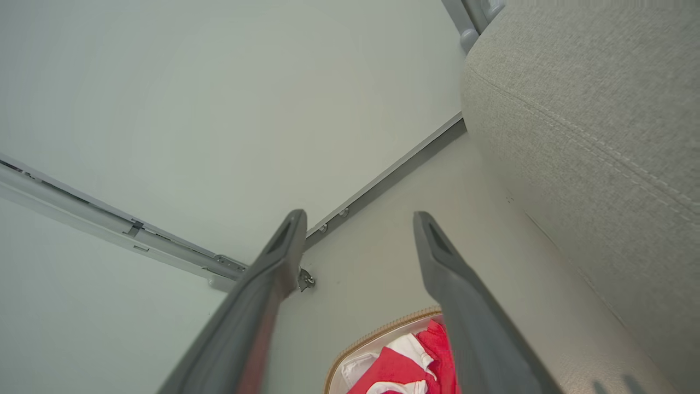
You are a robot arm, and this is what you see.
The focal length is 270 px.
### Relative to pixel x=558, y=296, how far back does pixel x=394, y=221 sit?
My estimate is 12.7in.

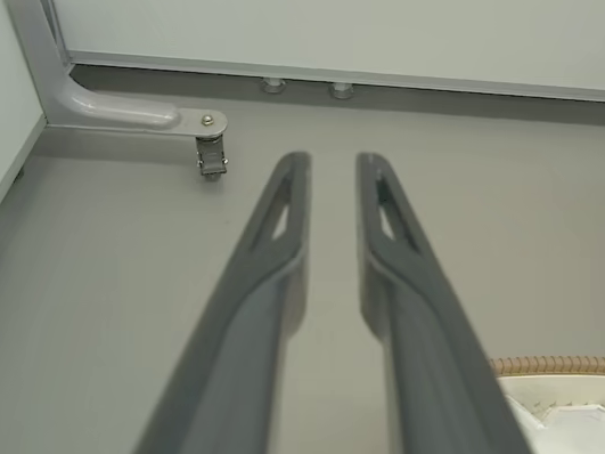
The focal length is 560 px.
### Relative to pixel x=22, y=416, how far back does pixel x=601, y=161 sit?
My estimate is 9.8in.

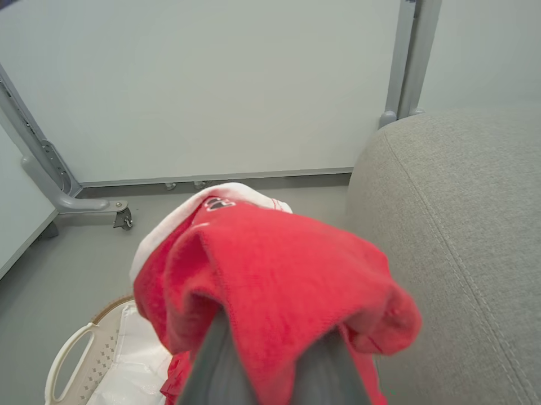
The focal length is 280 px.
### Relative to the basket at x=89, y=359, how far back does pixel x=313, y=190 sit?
My estimate is 16.3in.

